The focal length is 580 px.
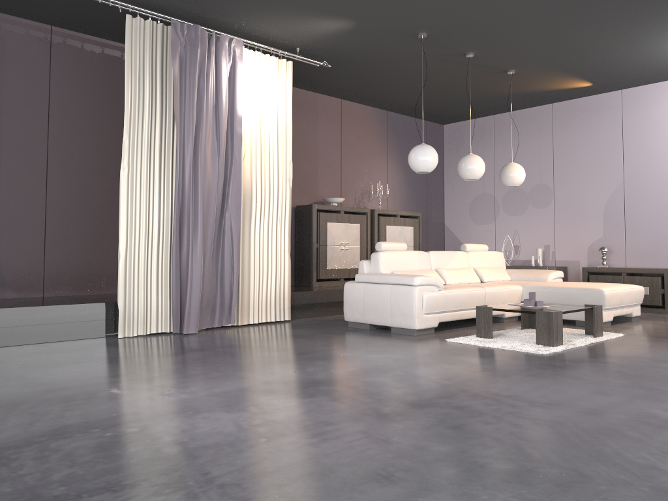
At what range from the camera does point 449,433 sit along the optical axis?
2.35 metres

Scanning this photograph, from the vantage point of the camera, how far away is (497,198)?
933 cm

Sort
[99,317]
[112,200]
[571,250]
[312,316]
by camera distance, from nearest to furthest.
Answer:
[99,317]
[112,200]
[312,316]
[571,250]

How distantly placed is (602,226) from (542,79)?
7.41 feet

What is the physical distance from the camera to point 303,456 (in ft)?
6.80

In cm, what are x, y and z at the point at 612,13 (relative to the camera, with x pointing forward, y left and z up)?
(545, -263, 197)

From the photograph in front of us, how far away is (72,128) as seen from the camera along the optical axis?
5877 mm

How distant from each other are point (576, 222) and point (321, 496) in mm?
7559

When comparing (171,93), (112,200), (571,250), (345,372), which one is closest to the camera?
(345,372)

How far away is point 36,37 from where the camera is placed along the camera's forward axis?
18.6 feet

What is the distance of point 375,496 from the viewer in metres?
1.74

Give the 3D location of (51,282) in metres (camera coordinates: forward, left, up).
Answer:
(5.68, 2.78, -0.60)

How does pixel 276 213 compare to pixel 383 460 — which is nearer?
pixel 383 460

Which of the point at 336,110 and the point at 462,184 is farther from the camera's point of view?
the point at 462,184

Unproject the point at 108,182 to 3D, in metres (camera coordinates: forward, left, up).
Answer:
(6.11, 2.38, 0.41)

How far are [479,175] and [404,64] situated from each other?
5.47 ft

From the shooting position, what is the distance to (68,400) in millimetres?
2852

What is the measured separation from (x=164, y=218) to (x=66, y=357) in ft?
5.36

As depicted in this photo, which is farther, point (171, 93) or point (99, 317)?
point (171, 93)

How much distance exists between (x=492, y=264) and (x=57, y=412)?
18.2 feet

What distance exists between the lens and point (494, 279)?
269 inches

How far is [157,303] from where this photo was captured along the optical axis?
5.20m

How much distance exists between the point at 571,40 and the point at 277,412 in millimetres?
5261
